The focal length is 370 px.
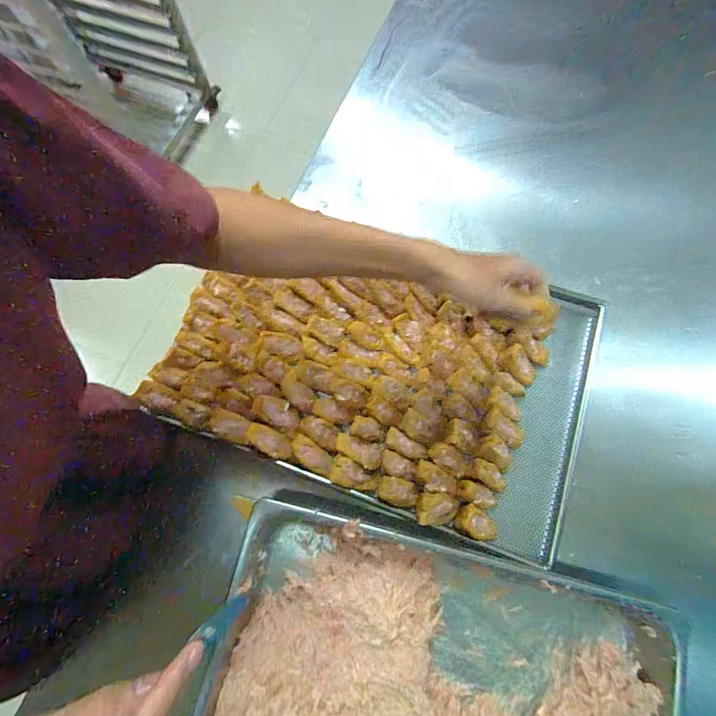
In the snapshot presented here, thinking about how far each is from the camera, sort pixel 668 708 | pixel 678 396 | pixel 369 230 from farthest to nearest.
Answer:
pixel 678 396, pixel 668 708, pixel 369 230

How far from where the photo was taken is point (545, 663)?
48.0 centimetres

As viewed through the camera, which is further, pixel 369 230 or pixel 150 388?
pixel 150 388

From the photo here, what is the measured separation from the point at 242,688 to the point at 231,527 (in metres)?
0.182

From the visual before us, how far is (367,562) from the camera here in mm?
496

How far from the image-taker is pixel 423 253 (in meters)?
0.360

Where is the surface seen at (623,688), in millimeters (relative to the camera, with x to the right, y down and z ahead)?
(312, 389, 434)

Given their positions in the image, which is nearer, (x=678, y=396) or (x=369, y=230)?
(x=369, y=230)

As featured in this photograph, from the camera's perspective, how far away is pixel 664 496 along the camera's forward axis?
0.565 metres

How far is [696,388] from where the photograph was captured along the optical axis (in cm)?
60.0

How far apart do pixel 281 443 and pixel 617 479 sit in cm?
54.8

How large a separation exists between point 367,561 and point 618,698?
324mm

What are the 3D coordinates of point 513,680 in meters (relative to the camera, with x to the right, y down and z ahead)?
(0.201, 0.416, 0.478)

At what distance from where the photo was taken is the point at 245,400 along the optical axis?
53.5 centimetres

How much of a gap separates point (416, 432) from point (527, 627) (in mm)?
289

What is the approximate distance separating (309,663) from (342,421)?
30.0 cm

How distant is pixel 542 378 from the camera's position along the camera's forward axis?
0.602 metres

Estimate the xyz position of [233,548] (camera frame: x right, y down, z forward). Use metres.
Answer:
(-0.173, 0.264, 0.512)

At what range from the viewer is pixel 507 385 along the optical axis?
0.539 m

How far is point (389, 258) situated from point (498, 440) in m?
0.298

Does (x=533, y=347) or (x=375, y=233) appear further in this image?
(x=533, y=347)

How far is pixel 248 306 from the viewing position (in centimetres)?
58.3

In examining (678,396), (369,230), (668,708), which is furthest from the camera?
(678,396)
